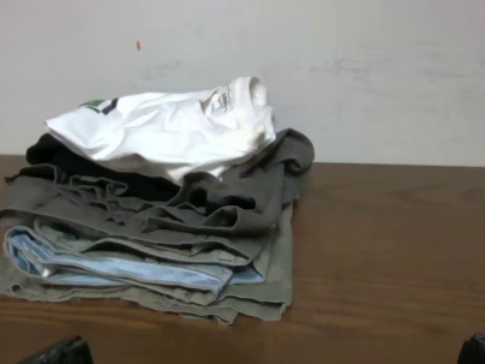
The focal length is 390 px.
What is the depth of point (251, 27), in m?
0.52
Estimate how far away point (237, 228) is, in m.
0.31
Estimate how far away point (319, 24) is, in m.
0.52
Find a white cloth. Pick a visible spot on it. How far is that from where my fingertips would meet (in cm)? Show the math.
Where the fingertips would meet: at (274, 354), depth ≈ 9.5 cm
White cloth: at (167, 136), depth ≈ 37.1 cm
Ahead = object depth − fingertip depth = 37.1 − 9.5 = 27.6 cm
Right of the fingertips ≈ -10.5 cm
Down from the fingertips ≈ -11.0 cm
Straight-line distance = √(ahead² + right² + down²) = √(27.6² + (-10.5)² + (-11.0)²) = 31.5 cm
